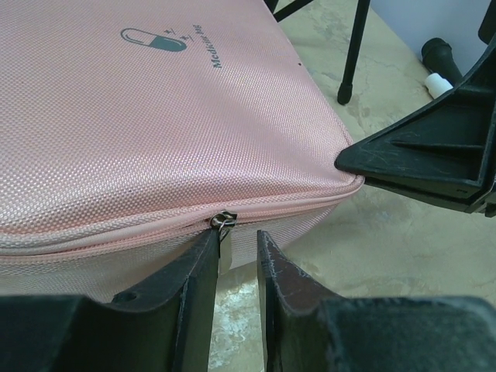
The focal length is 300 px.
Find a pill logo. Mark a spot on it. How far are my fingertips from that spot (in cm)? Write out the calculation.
Where the fingertips would meet: pixel (236, 238), depth ~ 14.8 cm
Pill logo: pixel (133, 35), depth ~ 18.1 cm
Ahead = object depth - fingertip depth = 18.1 - 14.8 = 3.3 cm
Right of the fingertips ~ -6.4 cm
Down from the fingertips ~ -11.7 cm
Total distance = sqrt(ahead**2 + right**2 + down**2) = sqrt(3.3**2 + (-6.4)**2 + (-11.7)**2) = 13.7 cm
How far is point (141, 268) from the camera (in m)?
0.138
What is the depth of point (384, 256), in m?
0.287
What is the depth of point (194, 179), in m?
0.132
